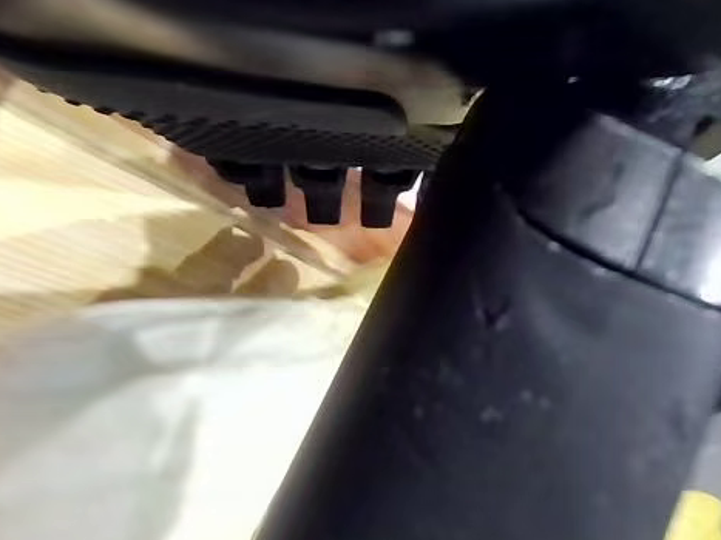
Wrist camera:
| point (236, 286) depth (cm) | 19.5 |
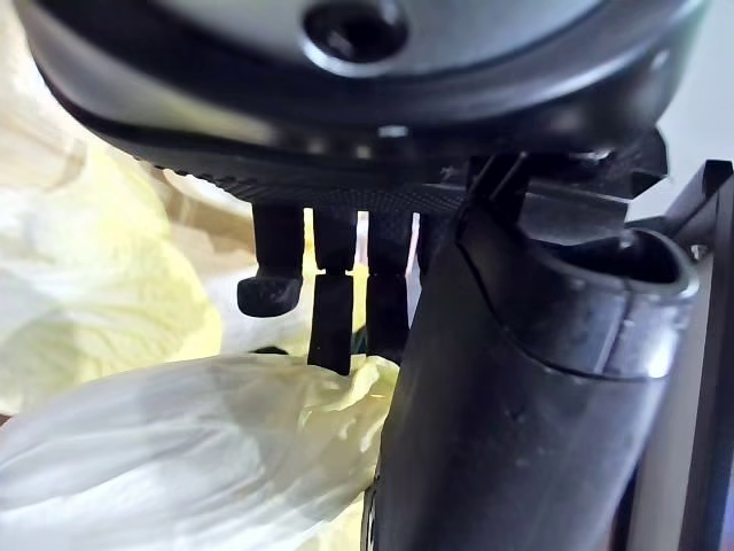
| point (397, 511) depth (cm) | 6.4 |
